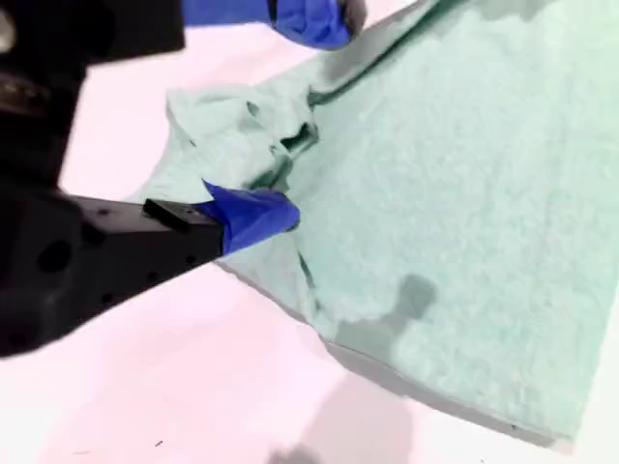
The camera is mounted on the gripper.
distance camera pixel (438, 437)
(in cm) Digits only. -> 14.3
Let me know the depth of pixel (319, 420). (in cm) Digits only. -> 16.5
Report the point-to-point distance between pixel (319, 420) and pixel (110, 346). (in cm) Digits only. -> 14.7
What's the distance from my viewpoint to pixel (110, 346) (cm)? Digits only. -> 24.6
